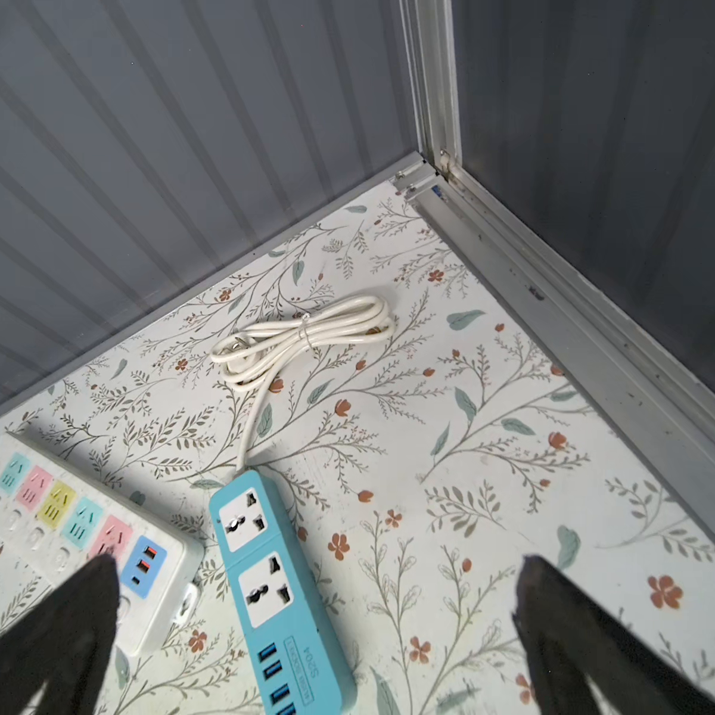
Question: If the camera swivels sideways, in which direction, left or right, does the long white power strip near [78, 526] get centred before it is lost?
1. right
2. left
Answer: 2

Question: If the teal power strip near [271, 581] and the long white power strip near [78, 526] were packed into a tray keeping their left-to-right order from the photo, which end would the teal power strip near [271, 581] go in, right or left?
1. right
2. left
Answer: 1

